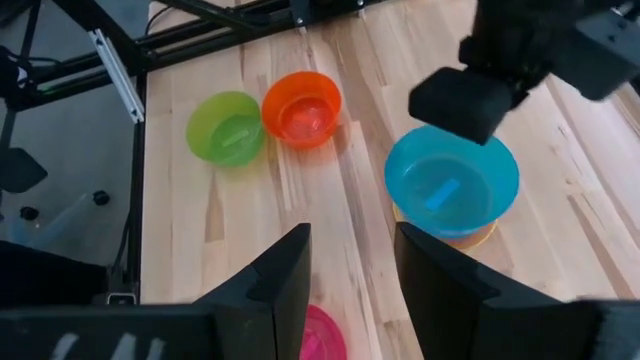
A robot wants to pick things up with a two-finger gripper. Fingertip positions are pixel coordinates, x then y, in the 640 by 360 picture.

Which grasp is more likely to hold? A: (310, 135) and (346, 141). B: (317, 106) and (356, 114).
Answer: B

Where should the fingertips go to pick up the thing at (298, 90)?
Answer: [[324, 106], [346, 96]]

